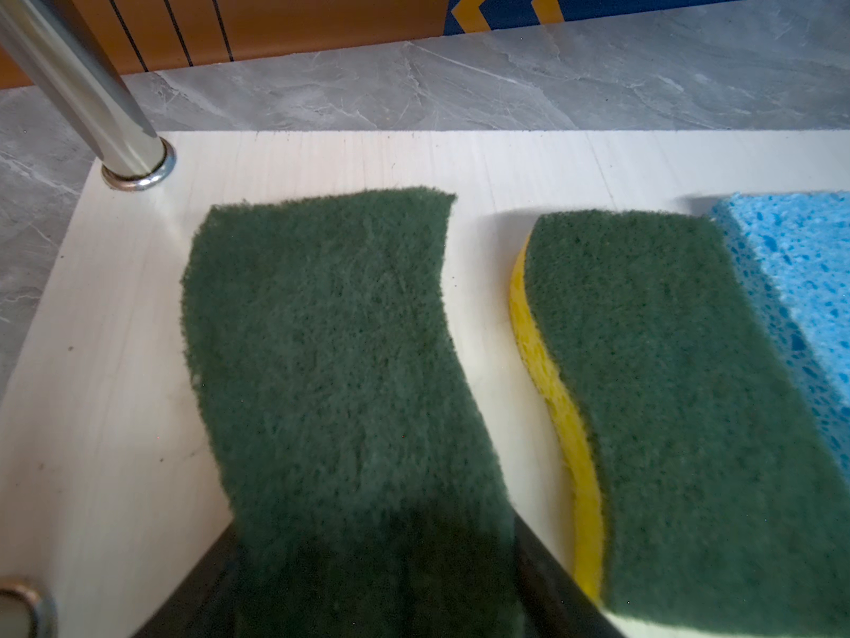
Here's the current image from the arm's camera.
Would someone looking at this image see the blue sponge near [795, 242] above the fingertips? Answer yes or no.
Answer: Yes.
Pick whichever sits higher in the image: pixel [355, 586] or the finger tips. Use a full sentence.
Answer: In the image, the finger tips appear higher than pixel [355, 586].
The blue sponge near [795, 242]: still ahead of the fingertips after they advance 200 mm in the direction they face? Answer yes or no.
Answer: No.
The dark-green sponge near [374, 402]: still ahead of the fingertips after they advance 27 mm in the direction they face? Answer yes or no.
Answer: No.
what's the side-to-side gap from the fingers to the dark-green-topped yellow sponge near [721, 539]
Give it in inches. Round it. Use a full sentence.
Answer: In the left-right direction, the dark-green-topped yellow sponge near [721, 539] is displaced from the claw by 3 in right.
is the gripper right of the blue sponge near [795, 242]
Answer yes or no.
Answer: No.
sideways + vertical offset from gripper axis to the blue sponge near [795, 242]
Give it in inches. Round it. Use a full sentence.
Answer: In the gripper's own frame, pointing the fingers straight at the blue sponge near [795, 242] calls for a shift of 6 in right and 2 in up.
